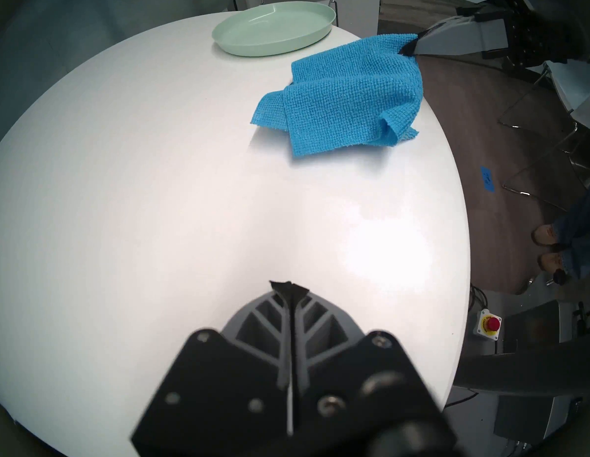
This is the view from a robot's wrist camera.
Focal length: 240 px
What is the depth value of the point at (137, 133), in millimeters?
Depth: 246 mm.
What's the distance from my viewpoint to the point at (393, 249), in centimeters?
Roughly 15.2 cm.
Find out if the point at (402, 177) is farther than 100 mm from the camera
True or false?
true
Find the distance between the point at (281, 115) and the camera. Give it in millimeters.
Estimated at 188 mm.
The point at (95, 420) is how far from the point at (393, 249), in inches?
Around 9.0 in, point to point.
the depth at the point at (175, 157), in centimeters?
The depth is 21.7 cm.
